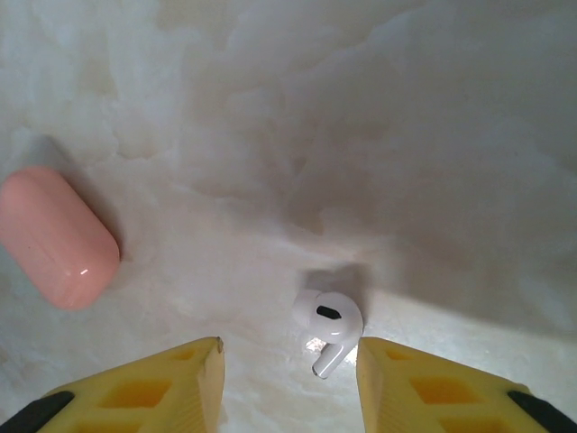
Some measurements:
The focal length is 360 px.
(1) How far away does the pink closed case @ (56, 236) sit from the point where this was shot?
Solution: 13.7 cm
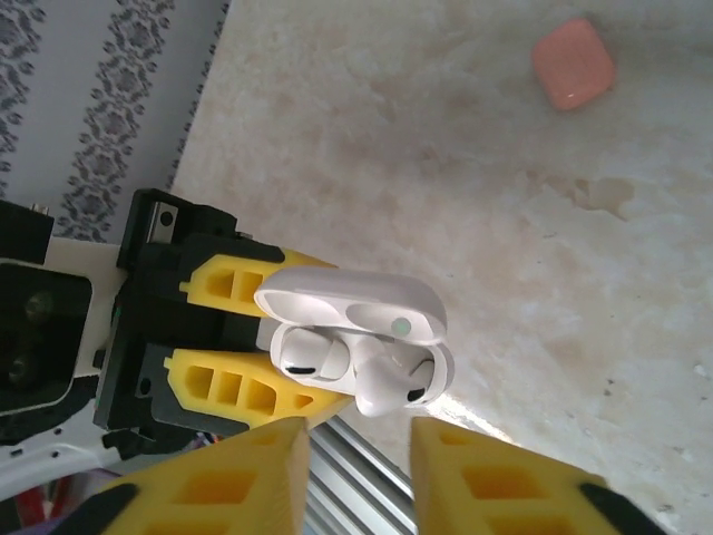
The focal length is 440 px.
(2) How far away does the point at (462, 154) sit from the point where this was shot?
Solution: 37.1 cm
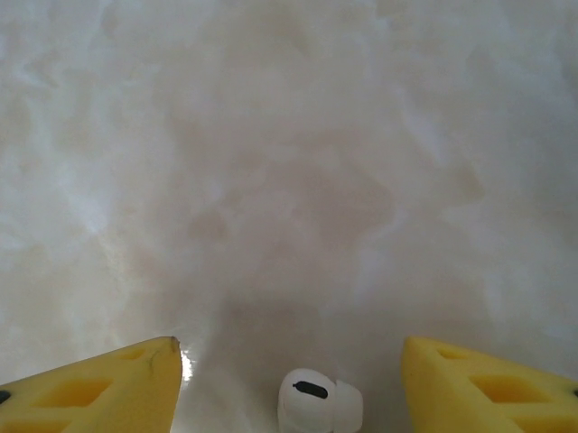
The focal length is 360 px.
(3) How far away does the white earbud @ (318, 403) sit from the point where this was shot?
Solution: 9.1 cm
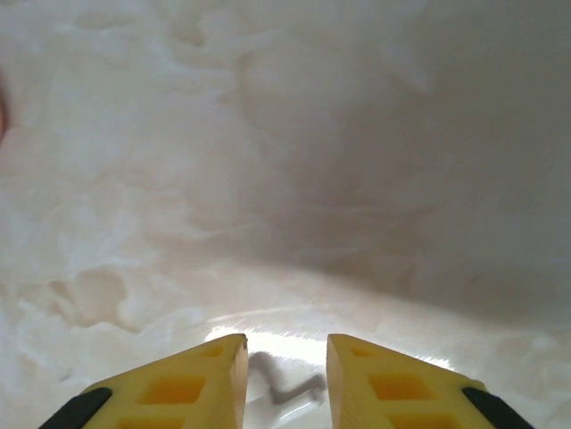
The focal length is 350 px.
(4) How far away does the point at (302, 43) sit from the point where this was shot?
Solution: 10.2 cm
